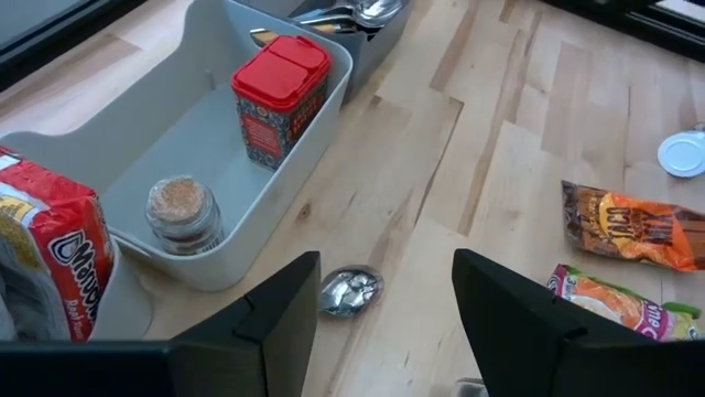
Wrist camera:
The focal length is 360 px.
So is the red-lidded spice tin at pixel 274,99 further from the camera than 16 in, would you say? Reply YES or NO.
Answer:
NO
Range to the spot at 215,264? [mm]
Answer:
192 mm
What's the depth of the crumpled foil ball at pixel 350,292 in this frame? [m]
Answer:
0.250 m
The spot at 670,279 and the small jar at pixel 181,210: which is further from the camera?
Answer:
The spot at 670,279
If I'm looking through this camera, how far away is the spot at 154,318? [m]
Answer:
0.228 m
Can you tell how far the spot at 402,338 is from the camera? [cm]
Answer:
24.5 cm
